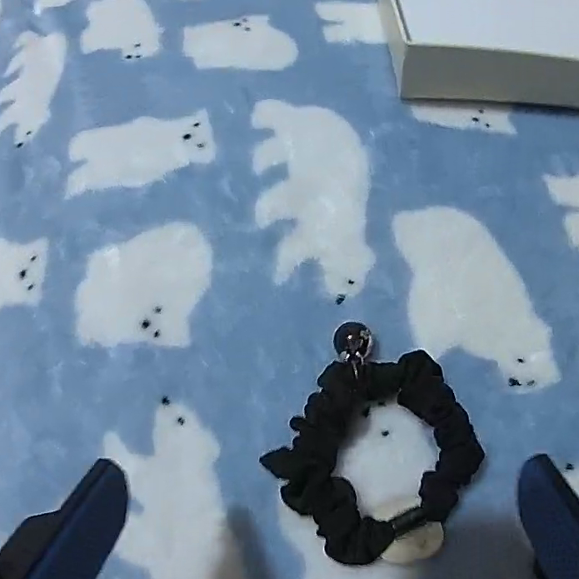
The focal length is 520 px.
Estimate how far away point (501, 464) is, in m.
0.165
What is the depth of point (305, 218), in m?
0.201
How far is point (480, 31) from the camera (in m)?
0.245
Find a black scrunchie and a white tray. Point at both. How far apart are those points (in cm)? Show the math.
Black scrunchie: pixel (313, 491), depth ≈ 15.2 cm
White tray: pixel (572, 28), depth ≈ 25.0 cm
Offset across the image ≈ 28.1 cm
Depth offset = 25.0 - 15.2 = 9.8 cm
Distance = √(offset across the image² + depth offset²) = √(28.1² + 9.8²) = 29.8 cm
